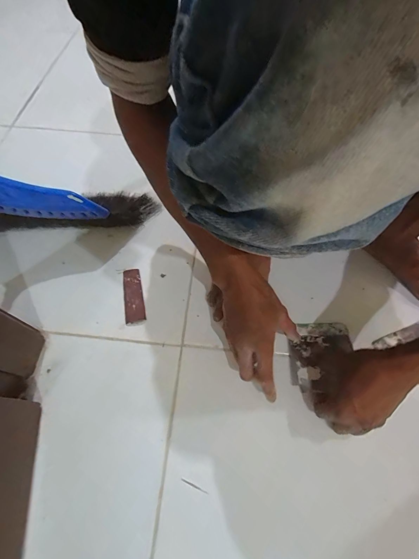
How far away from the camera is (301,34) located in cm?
6.2

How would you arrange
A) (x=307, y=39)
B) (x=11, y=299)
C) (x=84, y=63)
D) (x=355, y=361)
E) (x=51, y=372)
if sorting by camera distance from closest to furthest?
(x=307, y=39) < (x=355, y=361) < (x=51, y=372) < (x=11, y=299) < (x=84, y=63)

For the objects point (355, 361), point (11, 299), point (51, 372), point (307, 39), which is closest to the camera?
point (307, 39)

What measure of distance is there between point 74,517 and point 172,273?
36.0 cm

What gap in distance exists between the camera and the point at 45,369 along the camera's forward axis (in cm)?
42.4

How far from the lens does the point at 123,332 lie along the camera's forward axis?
1.496ft

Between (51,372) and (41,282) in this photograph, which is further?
(41,282)

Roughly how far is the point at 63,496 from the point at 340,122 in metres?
0.471

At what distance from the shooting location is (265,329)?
1.163 ft

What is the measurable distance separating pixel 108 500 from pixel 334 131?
453 millimetres

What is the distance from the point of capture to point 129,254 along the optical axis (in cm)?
51.9

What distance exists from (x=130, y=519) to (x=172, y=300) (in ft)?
0.981

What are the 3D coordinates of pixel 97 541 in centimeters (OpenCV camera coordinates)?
(-13.3, 31.2, 32.7)

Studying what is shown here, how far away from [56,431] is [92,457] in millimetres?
63

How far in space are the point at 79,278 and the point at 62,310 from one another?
6.4 cm

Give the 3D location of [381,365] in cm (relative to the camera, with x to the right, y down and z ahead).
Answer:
(19.6, 9.8, 31.2)

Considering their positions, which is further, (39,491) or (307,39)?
(39,491)

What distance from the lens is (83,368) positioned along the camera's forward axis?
42.8 cm

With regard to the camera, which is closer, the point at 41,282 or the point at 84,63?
the point at 41,282

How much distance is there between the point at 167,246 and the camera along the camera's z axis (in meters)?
0.530

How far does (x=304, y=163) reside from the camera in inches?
3.27

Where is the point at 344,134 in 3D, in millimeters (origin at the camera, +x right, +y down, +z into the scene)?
(37, -39, 75)

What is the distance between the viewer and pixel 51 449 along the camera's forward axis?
14.68 inches
